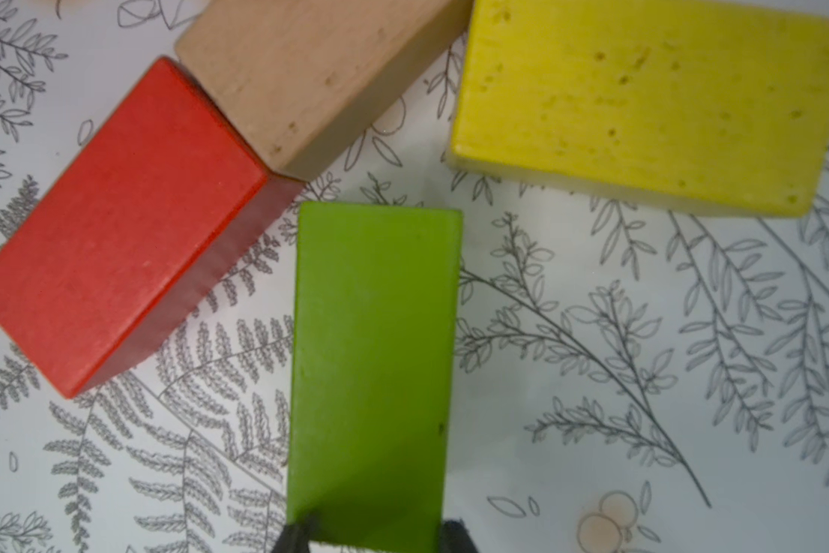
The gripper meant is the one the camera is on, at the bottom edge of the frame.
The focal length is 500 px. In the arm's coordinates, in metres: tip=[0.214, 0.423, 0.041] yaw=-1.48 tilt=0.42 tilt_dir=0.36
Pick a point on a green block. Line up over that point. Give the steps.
Green block: at (375, 371)
Going straight down, the gripper lands at: (368, 550)
Gap right in the picture ≈ 0.001 m
Gap up in the picture ≈ 0.033 m
Picture right, in the arm's axes = (cos(yaw), sin(yaw)) = (cos(-1.48), sin(-1.48)) = (0.091, -0.996)
Picture up, in the arm's axes = (-sin(yaw), cos(yaw)) = (0.996, 0.091)
Move = gap right × picture right + gap up × picture up = 0.001 × (0.091, -0.996) + 0.033 × (0.996, 0.091) = (0.033, 0.002) m
New position = tip + move = (0.214, 0.423) + (0.033, 0.002) = (0.247, 0.425) m
Length of the move = √(0.033² + 0.002²) = 0.033 m
Already lined up (within 0.02 m)? 0.033 ≥ 0.02, so no
